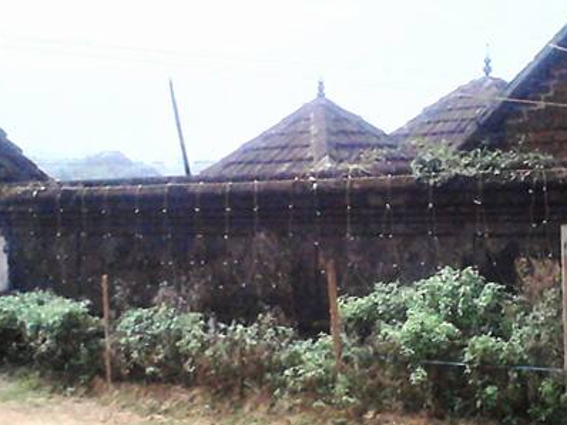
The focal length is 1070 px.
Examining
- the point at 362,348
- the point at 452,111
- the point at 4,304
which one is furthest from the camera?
the point at 452,111

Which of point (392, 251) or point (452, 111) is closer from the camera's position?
point (392, 251)

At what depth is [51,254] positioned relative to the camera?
48.4ft

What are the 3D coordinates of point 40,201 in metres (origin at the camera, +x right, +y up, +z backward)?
(-3.32, 0.14, -14.85)

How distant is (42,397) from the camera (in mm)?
12242

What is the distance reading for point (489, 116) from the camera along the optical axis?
49.0 feet

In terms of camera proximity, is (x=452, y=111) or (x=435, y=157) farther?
(x=452, y=111)

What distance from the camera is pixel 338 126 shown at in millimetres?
19272

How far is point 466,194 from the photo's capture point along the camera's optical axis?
34.3ft

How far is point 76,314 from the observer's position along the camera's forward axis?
42.1 ft

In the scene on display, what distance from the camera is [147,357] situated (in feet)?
39.3

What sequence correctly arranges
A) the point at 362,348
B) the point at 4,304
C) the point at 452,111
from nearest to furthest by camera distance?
the point at 362,348 < the point at 4,304 < the point at 452,111

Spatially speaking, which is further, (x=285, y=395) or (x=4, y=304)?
(x=4, y=304)

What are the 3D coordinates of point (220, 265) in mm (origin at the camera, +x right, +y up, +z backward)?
(-747, -636, -12702)

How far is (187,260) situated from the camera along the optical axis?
13.1 m

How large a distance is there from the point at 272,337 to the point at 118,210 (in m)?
3.71

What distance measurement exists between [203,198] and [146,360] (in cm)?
212

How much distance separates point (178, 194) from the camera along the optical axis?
13.2 metres

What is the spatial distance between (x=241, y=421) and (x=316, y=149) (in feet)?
27.8

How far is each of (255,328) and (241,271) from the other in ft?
4.27

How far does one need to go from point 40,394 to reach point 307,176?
3.97 metres

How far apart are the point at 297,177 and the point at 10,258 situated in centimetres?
529

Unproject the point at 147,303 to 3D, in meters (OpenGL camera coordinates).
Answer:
(-1.70, -1.14, -13.44)
